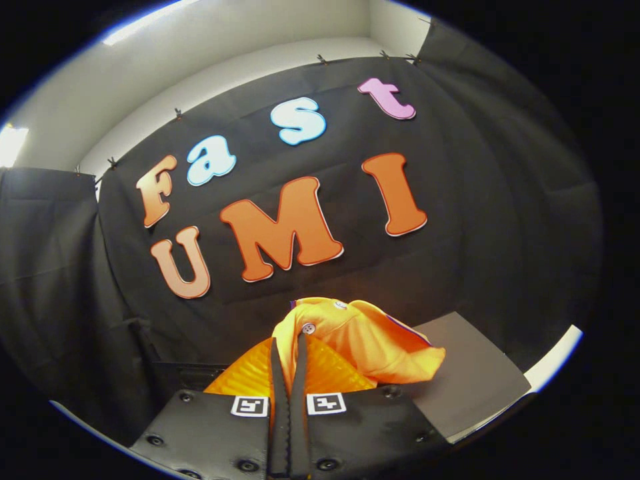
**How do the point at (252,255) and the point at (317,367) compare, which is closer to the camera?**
Pretty sure it's the point at (317,367).

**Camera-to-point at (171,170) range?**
The camera is 776 millimetres from the point at (171,170).

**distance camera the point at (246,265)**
Approximately 709 millimetres.

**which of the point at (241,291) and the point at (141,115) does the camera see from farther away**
The point at (141,115).

